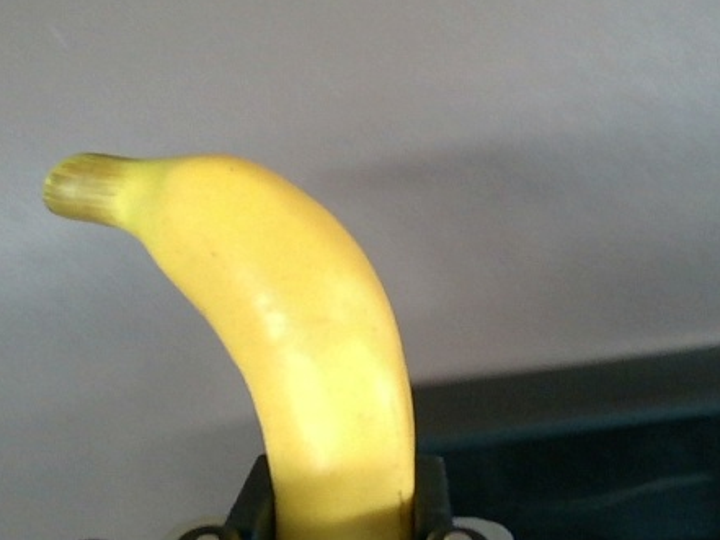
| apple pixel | Not in this picture |
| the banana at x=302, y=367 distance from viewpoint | 12.9 cm |
